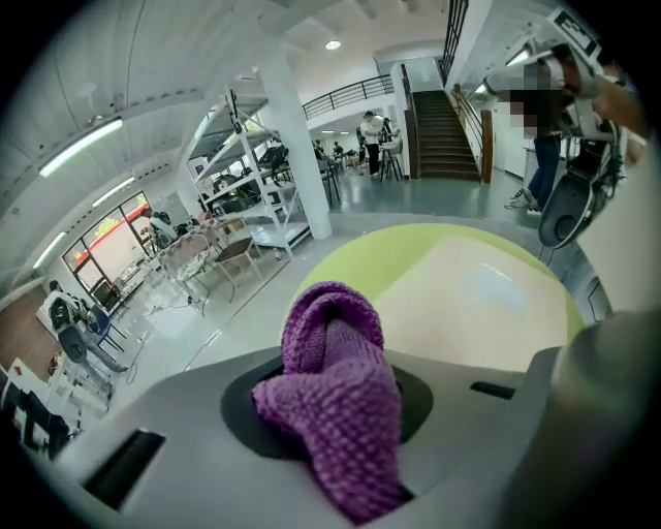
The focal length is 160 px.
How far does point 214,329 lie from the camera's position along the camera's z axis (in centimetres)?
145.0

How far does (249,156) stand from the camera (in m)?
1.25

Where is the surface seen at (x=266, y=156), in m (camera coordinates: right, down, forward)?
(-0.680, -1.180, 1.433)

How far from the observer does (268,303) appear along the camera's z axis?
1.59 m

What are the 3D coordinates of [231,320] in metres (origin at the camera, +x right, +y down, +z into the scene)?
(-1.077, 0.624, 1.503)

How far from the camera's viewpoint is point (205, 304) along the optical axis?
1838 mm

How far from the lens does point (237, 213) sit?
7.255ft

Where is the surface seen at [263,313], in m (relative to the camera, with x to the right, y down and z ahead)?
(-0.673, 0.506, 1.492)

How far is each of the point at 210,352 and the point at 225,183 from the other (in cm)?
226.8

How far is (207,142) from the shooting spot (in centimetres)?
159.9

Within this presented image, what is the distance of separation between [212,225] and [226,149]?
945mm

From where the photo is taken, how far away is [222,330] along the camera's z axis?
4.666 feet

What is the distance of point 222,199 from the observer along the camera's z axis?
2253 millimetres

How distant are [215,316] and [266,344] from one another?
953 mm

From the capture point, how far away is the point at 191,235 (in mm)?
1502
